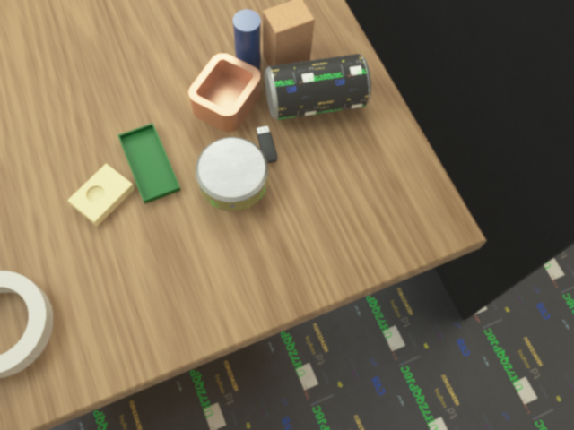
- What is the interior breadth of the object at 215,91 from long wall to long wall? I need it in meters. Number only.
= 0.05
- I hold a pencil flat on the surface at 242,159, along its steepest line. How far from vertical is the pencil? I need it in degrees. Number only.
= 90
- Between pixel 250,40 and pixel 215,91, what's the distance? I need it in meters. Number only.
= 0.08
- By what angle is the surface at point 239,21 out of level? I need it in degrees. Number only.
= 0
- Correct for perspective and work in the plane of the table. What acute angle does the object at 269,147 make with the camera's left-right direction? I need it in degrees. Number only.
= 76
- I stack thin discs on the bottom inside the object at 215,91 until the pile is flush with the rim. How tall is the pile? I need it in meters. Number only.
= 0.03
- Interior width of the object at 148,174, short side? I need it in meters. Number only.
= 0.04
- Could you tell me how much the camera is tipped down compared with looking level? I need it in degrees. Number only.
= 67
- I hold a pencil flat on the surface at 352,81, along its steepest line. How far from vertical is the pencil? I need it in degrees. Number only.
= 58
